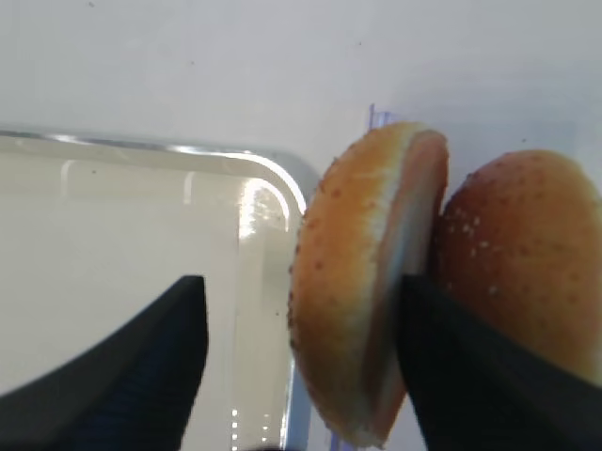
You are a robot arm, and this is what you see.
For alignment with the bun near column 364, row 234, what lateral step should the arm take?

right 0.5 inches

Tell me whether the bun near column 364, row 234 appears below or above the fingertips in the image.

above

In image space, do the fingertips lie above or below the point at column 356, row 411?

above

